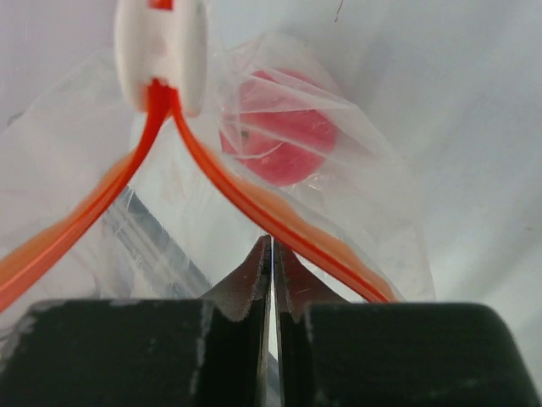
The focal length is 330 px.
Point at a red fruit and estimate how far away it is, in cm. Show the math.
Pixel: (290, 137)
Edge pixels: (251, 169), (311, 81)
Size in pixels = √((311 − 251)² + (169 − 81)²) = 107 px
True size ≈ 8.7 cm
Distance from the camera = focal length × true size ÷ size in pixels = 330 × 8.7 ÷ 107 = 26.8 cm
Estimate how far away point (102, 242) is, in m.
0.564
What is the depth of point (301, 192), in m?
0.273
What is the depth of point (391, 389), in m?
0.028
